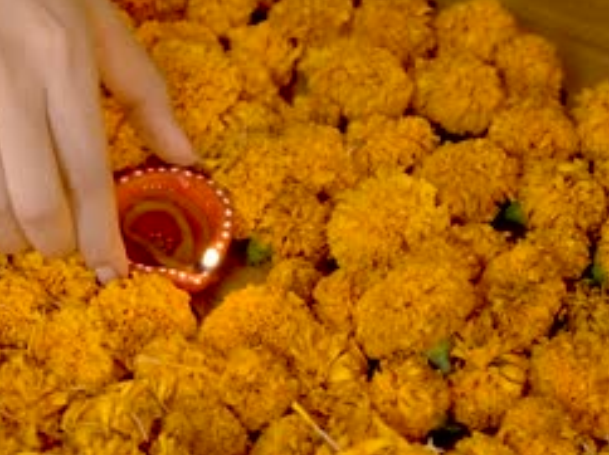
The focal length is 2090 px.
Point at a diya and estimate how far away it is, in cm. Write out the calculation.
Location: (174, 224)
Edges: (134, 169), (215, 280)
Size in the image = √((215 - 134)² + (280 - 169)²) = 137 px
Physical size ≈ 5.1 cm
Depth = focal length × physical size / size in the image = 2090 × 5.1 / 137 = 77.8 cm
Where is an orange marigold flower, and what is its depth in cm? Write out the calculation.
Location: (413, 307)
Edges: (356, 335), (469, 282)
Size in the image = √((469 - 356)² + (335 - 282)²) = 125 px
Physical size ≈ 4.4 cm
Depth = focal length × physical size / size in the image = 2090 × 4.4 / 125 = 73.6 cm
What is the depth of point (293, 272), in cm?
75.2
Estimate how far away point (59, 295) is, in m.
0.746
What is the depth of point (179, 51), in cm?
78.8
